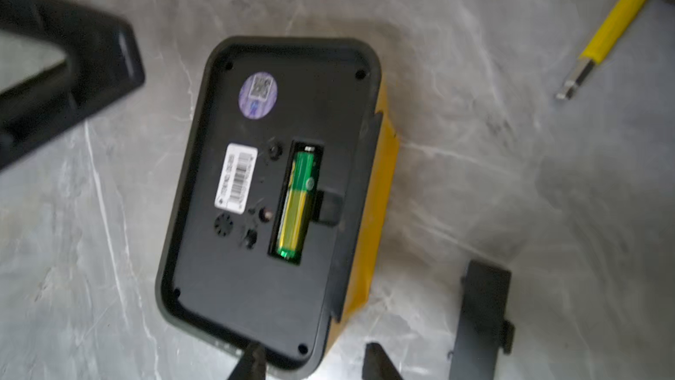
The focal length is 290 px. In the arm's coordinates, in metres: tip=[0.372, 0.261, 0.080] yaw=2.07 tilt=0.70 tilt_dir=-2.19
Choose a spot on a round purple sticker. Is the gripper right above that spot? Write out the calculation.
Round purple sticker: at (259, 90)
Where the gripper would land: (339, 331)
Gap right in the image ≈ -0.042 m
Gap up in the image ≈ 0.108 m
Image right, in the arm's axes = (cos(yaw), sin(yaw)) = (cos(2.07), sin(2.07)) = (-0.479, 0.878)
Image up, in the arm's axes = (-sin(yaw), cos(yaw)) = (-0.878, -0.479)
Move = gap right × image right + gap up × image up = -0.042 × (-0.479, 0.878) + 0.108 × (-0.878, -0.479) = (-0.075, -0.089) m
Goal = tip + move = (0.372, 0.261) + (-0.075, -0.089) = (0.297, 0.172) m
Distance to move = √((-0.075)² + (-0.089)²) = 0.116 m
Lined up (within 0.02 m)? 0.116 ≥ 0.02, so no
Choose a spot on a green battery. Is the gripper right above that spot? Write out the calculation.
Green battery: at (294, 221)
Where the gripper would land: (339, 331)
Gap right in the image ≈ -0.023 m
Gap up in the image ≈ 0.044 m
Image right, in the arm's axes = (cos(yaw), sin(yaw)) = (cos(2.07), sin(2.07)) = (-0.479, 0.878)
Image up, in the arm's axes = (-sin(yaw), cos(yaw)) = (-0.878, -0.479)
Move = gap right × image right + gap up × image up = -0.023 × (-0.479, 0.878) + 0.044 × (-0.878, -0.479) = (-0.028, -0.041) m
Goal = tip + move = (0.372, 0.261) + (-0.028, -0.041) = (0.344, 0.220) m
Distance to move = √((-0.028)² + (-0.041)²) = 0.050 m
Lined up (within 0.02 m)? 0.050 ≥ 0.02, so no
